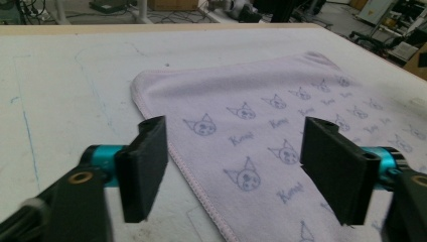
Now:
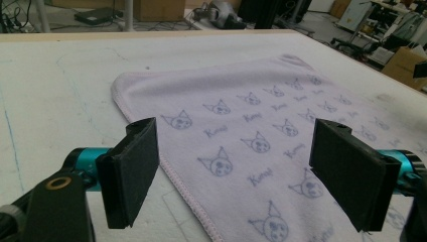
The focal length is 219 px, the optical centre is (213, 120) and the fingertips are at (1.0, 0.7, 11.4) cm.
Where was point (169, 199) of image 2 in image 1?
[195, 216]
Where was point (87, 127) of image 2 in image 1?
[106, 131]
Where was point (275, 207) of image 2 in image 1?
[308, 228]
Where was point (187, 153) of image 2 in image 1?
[211, 164]
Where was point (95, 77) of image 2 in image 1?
[114, 74]
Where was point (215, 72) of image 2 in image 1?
[237, 70]
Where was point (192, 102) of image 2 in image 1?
[216, 104]
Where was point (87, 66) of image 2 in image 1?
[105, 62]
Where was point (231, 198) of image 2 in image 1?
[260, 217]
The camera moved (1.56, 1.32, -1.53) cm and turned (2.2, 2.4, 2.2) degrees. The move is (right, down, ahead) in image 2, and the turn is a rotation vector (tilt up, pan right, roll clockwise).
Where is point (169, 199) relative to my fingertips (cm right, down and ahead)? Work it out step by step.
Same point in image 1: (195, 216)
Lens distortion: small
With the camera's turn undone = (195, 216) rotated by (-2.2, -2.4, -2.2) degrees = (189, 227)
Disparity in y = 227 - 199 = 28 px
Pixels from centre = 227 - 120 = 107 px
Depth = (focal length × move down - pixels from centre × move ahead) / disparity = (219 × 1.32 - 107 × (-1.53)) / 28 = (289.08 - (-163.71)) / 28 = 452.79 / 28 = 16.2 cm
Right of the camera = (x - centre x) × depth / focal length = (169 - 213) × 16.2 / 219 = -3.3 cm
Down from the camera = (y - centre y) × depth / focal length = (199 - 120) × 16.2 / 219 = 5.8 cm
Offset = (right, down, depth) - fingertips = (-3.3, 5.8, 16.2) - (1.0, 0.7, 11.4) = (-4.3, 5.1, 4.8) cm
Between the fingers? no
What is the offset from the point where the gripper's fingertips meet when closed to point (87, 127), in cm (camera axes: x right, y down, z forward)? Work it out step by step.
Same point in image 1: (106, 131)
Lens distortion: small
With the camera's turn undone = (106, 131) rotated by (-2.2, -2.4, -2.2) degrees = (95, 144)
Disparity in y = 144 - 127 = 17 px
Pixels from centre = 144 - 120 = 24 px
Depth = (focal length × move down - pixels from centre × move ahead) / disparity = (219 × 1.32 - 24 × (-1.53)) / 17 = (289.08 - (-36.72)) / 17 = 325.8 / 17 = 19.2 cm
Right of the camera ≈ -11.2 cm
Down from the camera ≈ 0.6 cm
Offset = (right, down, depth) - fingertips = (-11.2, 0.6, 19.2) - (1.0, 0.7, 11.4) = (-12.2, -0.1, 7.8) cm
Between the fingers? no
